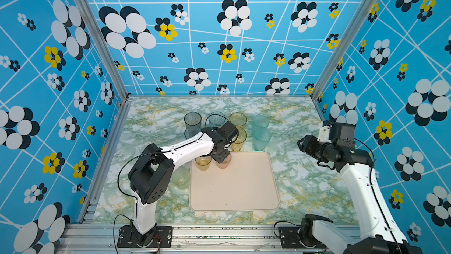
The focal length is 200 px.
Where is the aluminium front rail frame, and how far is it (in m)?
(193, 245), 0.739 m
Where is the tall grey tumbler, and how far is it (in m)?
(196, 118), 0.965 m
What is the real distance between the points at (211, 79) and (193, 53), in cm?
20.6
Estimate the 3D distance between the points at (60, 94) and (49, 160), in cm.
24.1
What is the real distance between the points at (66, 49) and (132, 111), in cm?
47.1
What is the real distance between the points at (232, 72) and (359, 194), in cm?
83.7
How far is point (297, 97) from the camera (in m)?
1.232
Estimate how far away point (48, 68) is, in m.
0.681
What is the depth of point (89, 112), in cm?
92.5
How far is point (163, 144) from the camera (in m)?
1.014
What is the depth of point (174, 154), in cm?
52.1
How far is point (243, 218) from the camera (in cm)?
79.8
